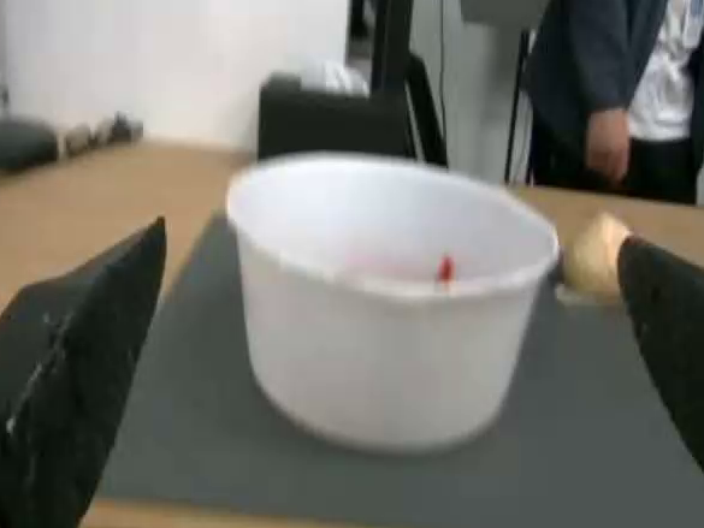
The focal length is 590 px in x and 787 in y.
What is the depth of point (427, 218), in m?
0.505
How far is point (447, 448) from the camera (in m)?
0.367
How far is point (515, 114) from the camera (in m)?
2.904
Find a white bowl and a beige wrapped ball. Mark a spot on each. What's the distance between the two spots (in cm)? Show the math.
White bowl: at (386, 297), depth ≈ 30.6 cm
Beige wrapped ball: at (597, 255), depth ≈ 55.9 cm
Gap in the image plane ≈ 22.0 cm
Depth gap = 55.9 − 30.6 = 25.3 cm
Total distance = √(gap in the image plane² + depth gap²) = √(22.0² + 25.3²) = 33.5 cm
